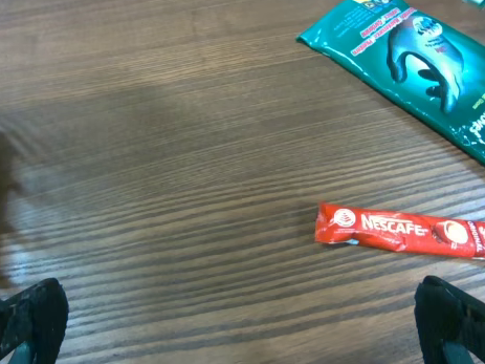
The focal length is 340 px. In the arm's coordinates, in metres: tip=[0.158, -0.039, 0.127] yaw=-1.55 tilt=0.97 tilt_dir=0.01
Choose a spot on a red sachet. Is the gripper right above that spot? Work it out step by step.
Red sachet: at (382, 229)
Spot straight below the gripper: (236, 335)
Gap right in the image ≈ 0.103 m
Gap up in the image ≈ 0.071 m
Image right, in the arm's axes = (cos(yaw), sin(yaw)) = (cos(-1.55), sin(-1.55)) = (0.021, -1.000)
Image up, in the arm's axes = (-sin(yaw), cos(yaw)) = (1.000, 0.021)
Move = gap right × image right + gap up × image up = 0.103 × (0.021, -1.000) + 0.071 × (1.000, 0.021) = (0.073, -0.102) m
Target = tip + move = (0.158, -0.039) + (0.073, -0.102) = (0.231, -0.141) m
Distance to move = √(0.073² + (-0.102)²) = 0.125 m
Lined up (within 0.02 m)? 0.125 ≥ 0.02, so no
